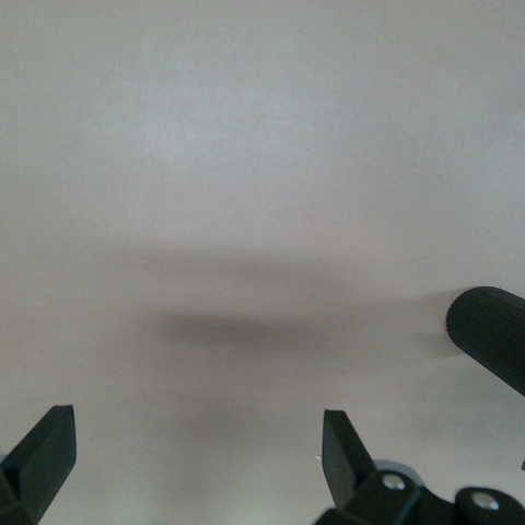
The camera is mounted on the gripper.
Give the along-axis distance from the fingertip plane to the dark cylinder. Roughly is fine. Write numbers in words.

Twenty-seven centimetres.

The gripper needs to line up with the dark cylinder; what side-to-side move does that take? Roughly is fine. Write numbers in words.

Thirty centimetres right.

